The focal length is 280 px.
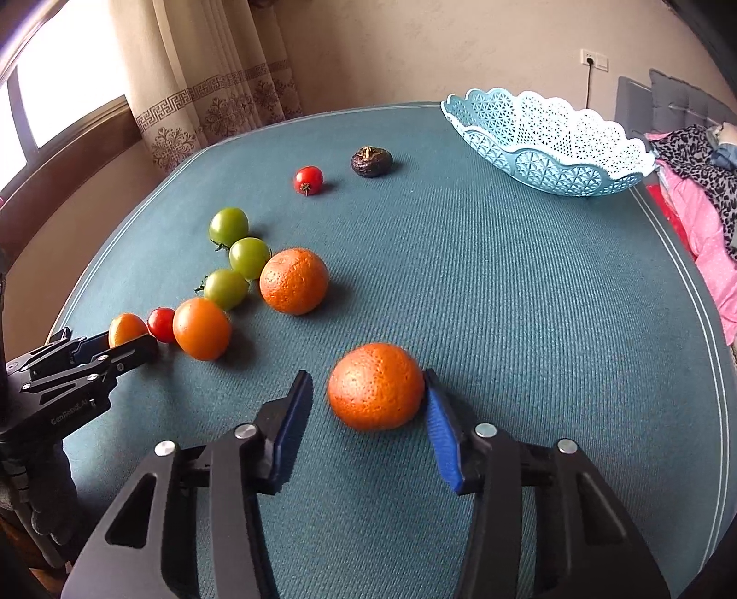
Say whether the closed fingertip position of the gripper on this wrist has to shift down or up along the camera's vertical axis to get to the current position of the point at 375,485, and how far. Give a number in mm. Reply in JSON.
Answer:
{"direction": "down", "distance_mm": 42}

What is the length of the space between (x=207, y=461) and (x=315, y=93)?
1588 mm

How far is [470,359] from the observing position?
13.1cm

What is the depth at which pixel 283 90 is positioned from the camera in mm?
1065

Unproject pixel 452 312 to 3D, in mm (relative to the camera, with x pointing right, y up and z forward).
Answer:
(47, -4, 149)

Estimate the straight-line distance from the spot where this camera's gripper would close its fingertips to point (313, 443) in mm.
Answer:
40

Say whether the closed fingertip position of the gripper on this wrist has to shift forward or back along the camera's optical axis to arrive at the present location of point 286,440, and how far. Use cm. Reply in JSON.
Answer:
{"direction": "back", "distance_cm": 5.0}

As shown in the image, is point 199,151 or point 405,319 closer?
point 405,319

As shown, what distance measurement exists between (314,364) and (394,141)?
11.39 inches

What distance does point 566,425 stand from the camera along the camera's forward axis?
9.9 cm

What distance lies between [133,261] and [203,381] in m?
0.24

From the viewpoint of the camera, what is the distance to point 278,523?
0.10 metres

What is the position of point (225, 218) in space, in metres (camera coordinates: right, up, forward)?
(-0.116, 0.071, 0.207)

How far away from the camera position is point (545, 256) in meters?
0.16

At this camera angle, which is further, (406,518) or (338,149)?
(338,149)

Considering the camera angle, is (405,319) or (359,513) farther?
(405,319)

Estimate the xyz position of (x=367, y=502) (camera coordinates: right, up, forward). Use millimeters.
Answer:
(1, -85, 100)

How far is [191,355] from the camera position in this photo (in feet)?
0.47

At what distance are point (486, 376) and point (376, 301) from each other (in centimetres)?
7.4

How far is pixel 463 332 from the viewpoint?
0.14m

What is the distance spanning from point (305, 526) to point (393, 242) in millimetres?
177

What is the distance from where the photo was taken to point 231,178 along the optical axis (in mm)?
330

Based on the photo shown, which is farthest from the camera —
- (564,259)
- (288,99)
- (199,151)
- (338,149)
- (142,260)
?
(288,99)

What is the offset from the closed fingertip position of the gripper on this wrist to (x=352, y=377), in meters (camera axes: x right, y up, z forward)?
(-0.006, 0.009, -0.026)

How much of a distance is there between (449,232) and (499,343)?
0.295 ft

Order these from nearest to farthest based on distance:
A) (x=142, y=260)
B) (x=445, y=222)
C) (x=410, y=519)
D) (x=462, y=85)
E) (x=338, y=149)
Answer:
(x=410, y=519), (x=445, y=222), (x=142, y=260), (x=338, y=149), (x=462, y=85)

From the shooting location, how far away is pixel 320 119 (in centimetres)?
45.2
